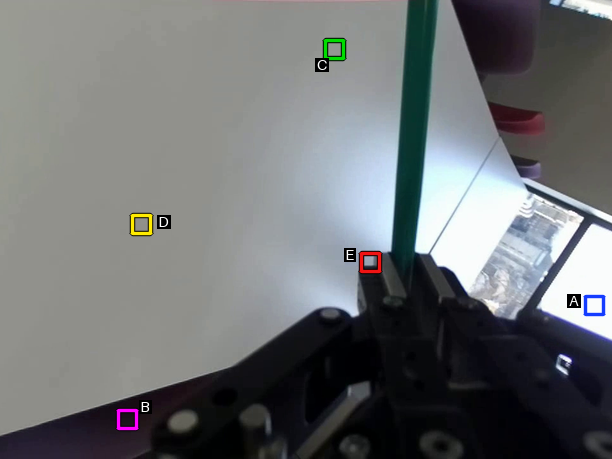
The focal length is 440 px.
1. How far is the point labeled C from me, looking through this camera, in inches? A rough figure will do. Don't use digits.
twenty-three inches
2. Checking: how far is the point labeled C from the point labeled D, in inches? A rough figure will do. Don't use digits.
thirteen inches
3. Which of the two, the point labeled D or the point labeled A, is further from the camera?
the point labeled A
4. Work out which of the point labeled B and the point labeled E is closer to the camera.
the point labeled B
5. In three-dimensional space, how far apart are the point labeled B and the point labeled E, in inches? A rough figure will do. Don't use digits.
twenty-six inches
